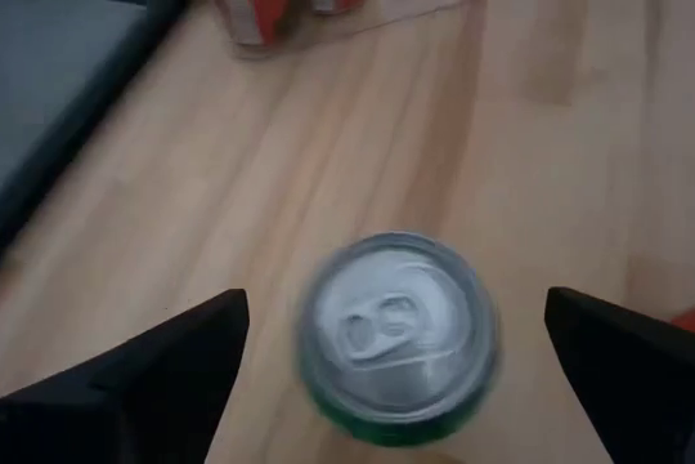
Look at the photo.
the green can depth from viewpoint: 114 mm
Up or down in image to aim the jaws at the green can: down
